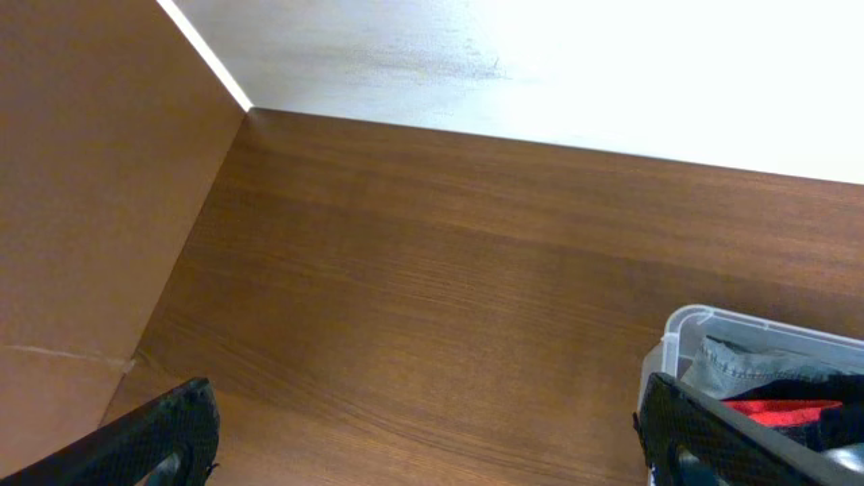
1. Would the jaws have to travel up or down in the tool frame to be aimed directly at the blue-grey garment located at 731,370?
down
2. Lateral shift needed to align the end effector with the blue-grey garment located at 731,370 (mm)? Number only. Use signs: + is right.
263
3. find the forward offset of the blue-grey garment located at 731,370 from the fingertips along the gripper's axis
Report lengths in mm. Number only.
227
